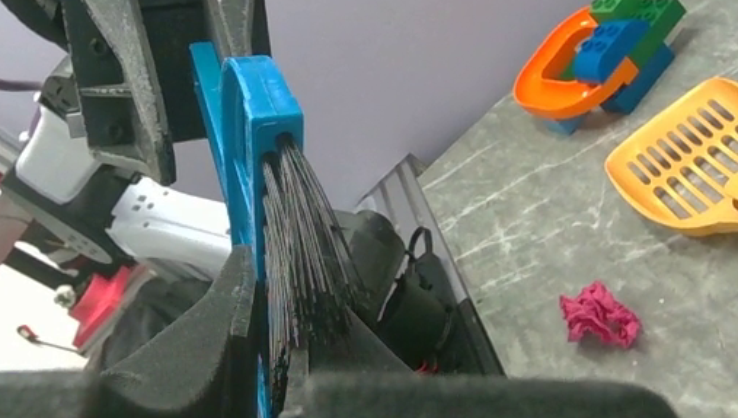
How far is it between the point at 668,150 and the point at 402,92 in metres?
0.34

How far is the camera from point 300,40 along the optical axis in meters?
0.70

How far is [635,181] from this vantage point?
479 millimetres

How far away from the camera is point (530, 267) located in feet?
1.74

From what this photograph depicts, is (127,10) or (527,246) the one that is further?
(527,246)

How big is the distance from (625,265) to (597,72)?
16.7 centimetres

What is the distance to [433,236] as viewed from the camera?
2.156 ft

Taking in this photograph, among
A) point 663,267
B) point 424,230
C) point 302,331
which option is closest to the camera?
point 302,331

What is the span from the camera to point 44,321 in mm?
2864

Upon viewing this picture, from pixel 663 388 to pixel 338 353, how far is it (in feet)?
1.18

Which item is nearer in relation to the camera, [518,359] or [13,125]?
[518,359]

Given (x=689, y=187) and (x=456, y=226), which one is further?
(x=456, y=226)

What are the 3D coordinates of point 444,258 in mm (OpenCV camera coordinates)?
(71, 47, 623)

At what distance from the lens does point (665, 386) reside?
388 mm

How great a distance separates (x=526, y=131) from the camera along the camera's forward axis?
652 millimetres

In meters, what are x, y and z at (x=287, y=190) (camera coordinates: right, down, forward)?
(-0.013, -0.003, 0.099)

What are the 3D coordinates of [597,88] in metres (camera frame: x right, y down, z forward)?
(0.189, -0.101, 0.541)

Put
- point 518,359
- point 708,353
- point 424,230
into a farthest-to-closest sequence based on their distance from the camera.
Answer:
point 424,230 → point 518,359 → point 708,353

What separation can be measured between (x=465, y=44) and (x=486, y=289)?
0.31m

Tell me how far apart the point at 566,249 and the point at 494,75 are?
306 millimetres

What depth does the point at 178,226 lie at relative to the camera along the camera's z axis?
512mm

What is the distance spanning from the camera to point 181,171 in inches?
29.45

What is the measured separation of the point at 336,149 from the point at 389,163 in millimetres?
69
